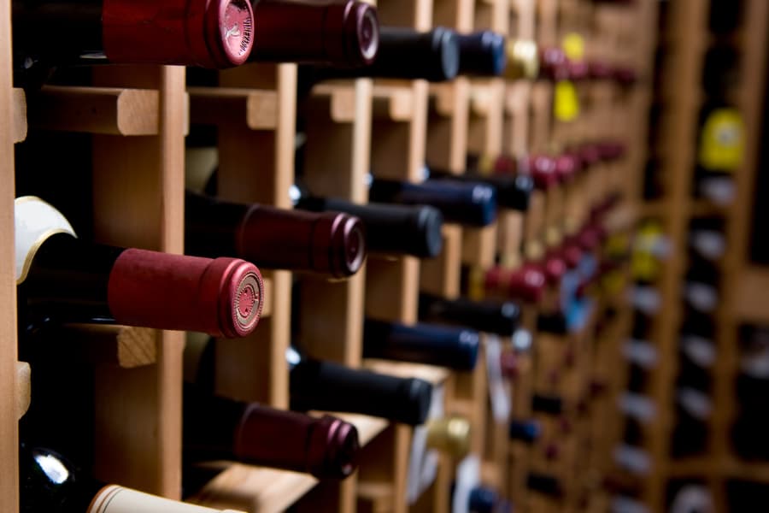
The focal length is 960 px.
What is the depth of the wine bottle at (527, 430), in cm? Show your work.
Edge pixels: (509, 431), (541, 431)
Actual size ≈ 3.7 cm
Size in pixels = 541 - 509 = 32 px
Depth = focal length * actual size / size in pixels = 960 * 3.7 / 32 = 111.0 cm
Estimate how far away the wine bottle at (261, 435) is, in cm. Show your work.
Edge pixels: (184, 424), (358, 456)
Actual size ≈ 9.2 cm
Size in pixels = sqrt((358 - 184)^2 + (456 - 424)^2) = 177 px
Depth = focal length * actual size / size in pixels = 960 * 9.2 / 177 = 49.9 cm
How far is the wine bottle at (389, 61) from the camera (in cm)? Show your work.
Edge pixels: (306, 66), (459, 65)
Actual size ≈ 9.2 cm
Size in pixels = sqrt((459 - 306)^2 + (66 - 65)^2) = 153 px
Depth = focal length * actual size / size in pixels = 960 * 9.2 / 153 = 57.7 cm
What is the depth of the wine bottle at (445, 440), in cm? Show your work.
Edge pixels: (426, 437), (470, 437)
Actual size ≈ 3.7 cm
Size in pixels = 470 - 426 = 44 px
Depth = focal length * actual size / size in pixels = 960 * 3.7 / 44 = 80.7 cm
